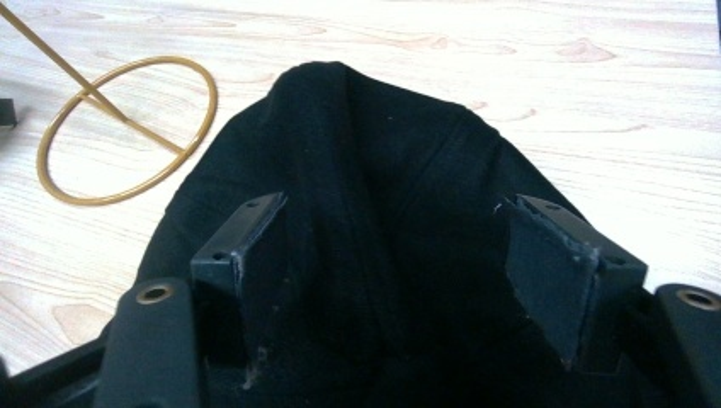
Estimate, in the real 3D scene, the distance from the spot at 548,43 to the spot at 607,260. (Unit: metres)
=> 0.273 m
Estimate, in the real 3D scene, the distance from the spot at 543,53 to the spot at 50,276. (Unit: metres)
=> 0.395 m
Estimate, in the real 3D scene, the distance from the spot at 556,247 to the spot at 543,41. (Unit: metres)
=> 0.266 m
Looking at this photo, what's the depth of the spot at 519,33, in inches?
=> 11.6 in
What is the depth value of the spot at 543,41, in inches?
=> 11.2 in
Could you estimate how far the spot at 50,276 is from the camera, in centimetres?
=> 25.8 cm
